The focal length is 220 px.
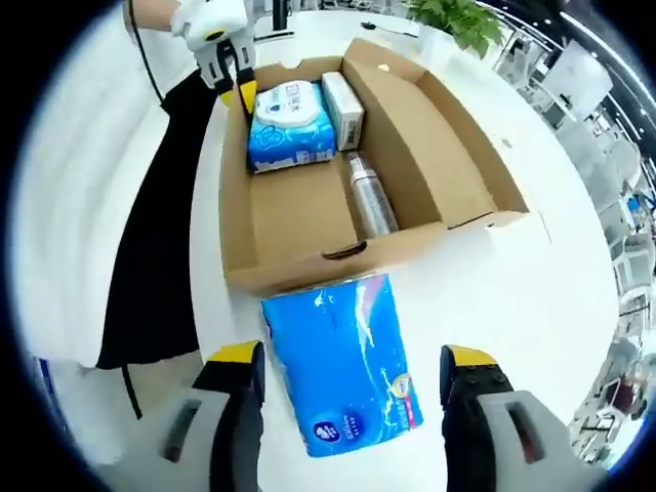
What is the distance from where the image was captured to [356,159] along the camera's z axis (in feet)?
0.774

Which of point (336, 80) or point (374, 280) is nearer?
point (374, 280)

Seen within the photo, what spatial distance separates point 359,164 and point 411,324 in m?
0.183

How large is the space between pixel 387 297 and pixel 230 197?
0.145 metres

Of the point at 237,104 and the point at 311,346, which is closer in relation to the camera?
the point at 311,346

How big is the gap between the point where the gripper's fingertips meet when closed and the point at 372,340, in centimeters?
1.5

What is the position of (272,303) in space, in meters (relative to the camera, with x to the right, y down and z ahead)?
(-0.049, 0.037, 0.144)

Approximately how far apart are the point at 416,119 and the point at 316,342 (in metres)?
0.247

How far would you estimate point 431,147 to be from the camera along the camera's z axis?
7.43 inches

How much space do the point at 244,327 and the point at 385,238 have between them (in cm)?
16.4

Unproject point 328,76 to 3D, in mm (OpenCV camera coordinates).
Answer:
(-21, -251, 236)

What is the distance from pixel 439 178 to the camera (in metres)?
0.167

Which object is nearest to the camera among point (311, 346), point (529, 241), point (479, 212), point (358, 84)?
point (311, 346)

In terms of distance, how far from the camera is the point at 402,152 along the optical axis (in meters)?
0.172

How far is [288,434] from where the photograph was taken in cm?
16.0

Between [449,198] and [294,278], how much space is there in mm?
141

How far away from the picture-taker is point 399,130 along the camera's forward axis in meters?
0.169

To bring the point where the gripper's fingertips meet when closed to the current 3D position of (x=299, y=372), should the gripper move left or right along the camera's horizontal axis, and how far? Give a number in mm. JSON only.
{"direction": "left", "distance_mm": 40}

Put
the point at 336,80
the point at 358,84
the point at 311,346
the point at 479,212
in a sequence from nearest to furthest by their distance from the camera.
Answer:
the point at 311,346 → the point at 479,212 → the point at 358,84 → the point at 336,80

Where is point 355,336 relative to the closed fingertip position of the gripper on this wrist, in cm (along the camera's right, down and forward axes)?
(-0.3, 0.2, 1.1)

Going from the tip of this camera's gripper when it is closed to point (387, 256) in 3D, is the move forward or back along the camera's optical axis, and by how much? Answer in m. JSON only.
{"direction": "forward", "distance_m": 0.050}

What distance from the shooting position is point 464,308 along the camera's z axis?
21.9 centimetres

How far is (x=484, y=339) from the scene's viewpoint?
0.681ft

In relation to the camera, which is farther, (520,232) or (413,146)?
(520,232)

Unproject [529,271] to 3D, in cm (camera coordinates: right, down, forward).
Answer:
(29.2, 3.1, 24.6)

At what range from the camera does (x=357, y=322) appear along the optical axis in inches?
5.59

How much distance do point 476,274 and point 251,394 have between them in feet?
0.865
